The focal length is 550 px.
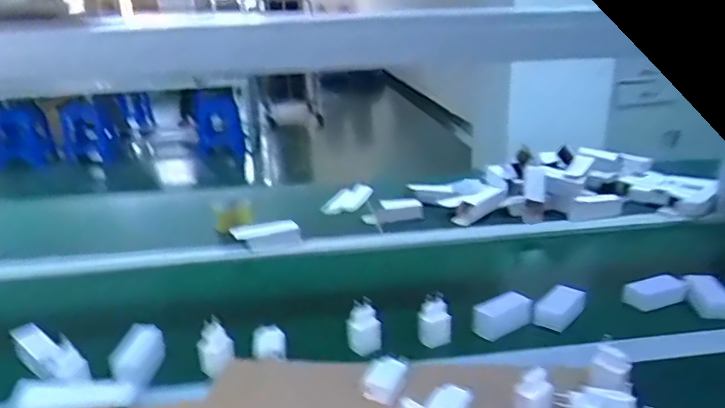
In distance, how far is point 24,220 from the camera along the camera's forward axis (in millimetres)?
2089

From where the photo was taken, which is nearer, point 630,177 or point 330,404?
point 330,404

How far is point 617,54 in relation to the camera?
72.6 cm

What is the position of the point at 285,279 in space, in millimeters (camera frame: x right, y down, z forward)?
(-160, 157, 1148)

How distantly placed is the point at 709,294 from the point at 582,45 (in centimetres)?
48.7

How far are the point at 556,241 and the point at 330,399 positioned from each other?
2.348ft

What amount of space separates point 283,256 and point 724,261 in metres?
1.00

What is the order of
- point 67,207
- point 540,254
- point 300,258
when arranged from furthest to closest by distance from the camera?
point 67,207 > point 540,254 > point 300,258

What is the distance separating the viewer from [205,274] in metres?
1.12

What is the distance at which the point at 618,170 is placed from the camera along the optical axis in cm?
135.3

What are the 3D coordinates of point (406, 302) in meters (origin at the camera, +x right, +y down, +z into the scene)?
(0.081, 0.184, 1.033)

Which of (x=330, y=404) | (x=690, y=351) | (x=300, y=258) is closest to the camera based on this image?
(x=330, y=404)

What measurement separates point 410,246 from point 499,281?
0.941ft

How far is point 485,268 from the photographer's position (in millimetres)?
1258

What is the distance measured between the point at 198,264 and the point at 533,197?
2.456 ft

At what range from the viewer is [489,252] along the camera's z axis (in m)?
1.22

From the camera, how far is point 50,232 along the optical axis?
2.08 m

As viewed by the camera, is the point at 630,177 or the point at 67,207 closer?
the point at 630,177

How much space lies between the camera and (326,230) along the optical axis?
132.8 cm

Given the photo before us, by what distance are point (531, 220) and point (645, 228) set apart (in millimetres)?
239

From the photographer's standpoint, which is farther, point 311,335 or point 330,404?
point 311,335

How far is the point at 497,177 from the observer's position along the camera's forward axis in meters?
1.31

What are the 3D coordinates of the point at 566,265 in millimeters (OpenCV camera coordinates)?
(478, 143, 1296)
